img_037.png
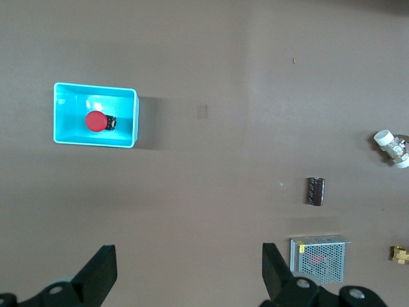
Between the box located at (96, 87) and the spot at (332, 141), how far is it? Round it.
That's roughly 51 cm.
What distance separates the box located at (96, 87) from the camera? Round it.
About 44 cm.
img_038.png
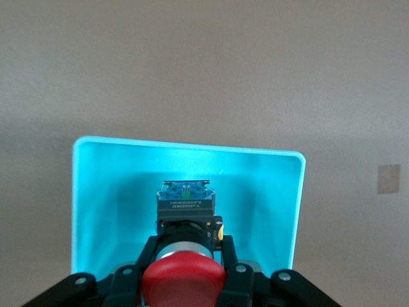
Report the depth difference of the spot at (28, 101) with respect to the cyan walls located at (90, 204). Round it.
by 4 cm
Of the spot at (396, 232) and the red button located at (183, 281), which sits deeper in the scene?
That's the spot at (396, 232).
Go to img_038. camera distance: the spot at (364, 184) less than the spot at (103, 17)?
no
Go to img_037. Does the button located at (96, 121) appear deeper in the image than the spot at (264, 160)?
no
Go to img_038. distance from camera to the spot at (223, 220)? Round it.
About 23 cm from the camera.
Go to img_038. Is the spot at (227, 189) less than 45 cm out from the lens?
yes
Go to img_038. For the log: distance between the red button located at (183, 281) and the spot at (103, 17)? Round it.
roughly 21 cm
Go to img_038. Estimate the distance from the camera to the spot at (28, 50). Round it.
Somewhere near 20 cm.
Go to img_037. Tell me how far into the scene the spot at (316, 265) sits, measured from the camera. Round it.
About 57 cm.
